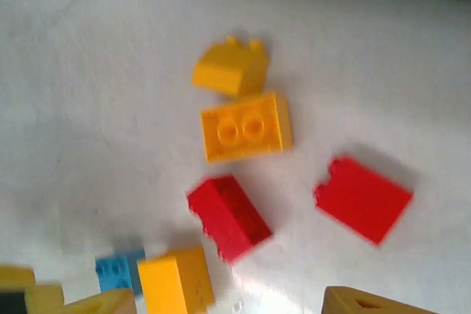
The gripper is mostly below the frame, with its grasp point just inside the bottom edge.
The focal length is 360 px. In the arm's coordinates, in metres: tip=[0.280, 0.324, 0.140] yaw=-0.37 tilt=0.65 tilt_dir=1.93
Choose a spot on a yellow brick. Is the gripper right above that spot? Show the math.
Yellow brick: at (251, 127)
Where the gripper would land: (326, 234)
Gap right in the picture: about -0.036 m
Gap up in the picture: about 0.061 m
Picture right, in the arm's axes = (cos(yaw), sin(yaw)) = (cos(-0.37), sin(-0.37)) = (0.932, -0.362)
Picture up, in the arm's axes = (-sin(yaw), cos(yaw)) = (0.362, 0.932)
Move = gap right * picture right + gap up * picture up = -0.036 * (0.932, -0.362) + 0.061 * (0.362, 0.932) = (-0.011, 0.070) m
Target = tip + move = (0.280, 0.324) + (-0.011, 0.070) = (0.269, 0.394) m
Length of the move = sqrt((-0.011)^2 + 0.070^2) = 0.071 m
Lined up (within 0.02 m)? 0.071 >= 0.02, so no
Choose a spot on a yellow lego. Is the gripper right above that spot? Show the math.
Yellow lego: at (178, 294)
Where the gripper would land: (326, 234)
Gap right in the picture: about -0.082 m
Gap up in the picture: about -0.036 m
Picture right, in the arm's axes = (cos(yaw), sin(yaw)) = (cos(-0.37), sin(-0.37)) = (0.932, -0.362)
Picture up, in the arm's axes = (-sin(yaw), cos(yaw)) = (0.362, 0.932)
Move = gap right * picture right + gap up * picture up = -0.082 * (0.932, -0.362) + (-0.036) * (0.362, 0.932) = (-0.089, -0.004) m
Target = tip + move = (0.280, 0.324) + (-0.089, -0.004) = (0.191, 0.320) m
Length of the move = sqrt((-0.089)^2 + (-0.004)^2) = 0.089 m
Lined up (within 0.02 m)? 0.089 >= 0.02, so no
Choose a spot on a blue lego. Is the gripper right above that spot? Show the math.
Blue lego: at (117, 271)
Where the gripper would land: (326, 234)
Gap right in the picture: about -0.145 m
Gap up in the picture: about -0.033 m
Picture right, in the arm's axes = (cos(yaw), sin(yaw)) = (cos(-0.37), sin(-0.37)) = (0.932, -0.362)
Picture up, in the arm's axes = (-sin(yaw), cos(yaw)) = (0.362, 0.932)
Move = gap right * picture right + gap up * picture up = -0.145 * (0.932, -0.362) + (-0.033) * (0.362, 0.932) = (-0.147, 0.022) m
Target = tip + move = (0.280, 0.324) + (-0.147, 0.022) = (0.133, 0.346) m
Length of the move = sqrt((-0.147)^2 + 0.022^2) = 0.149 m
Lined up (within 0.02 m)? 0.149 >= 0.02, so no
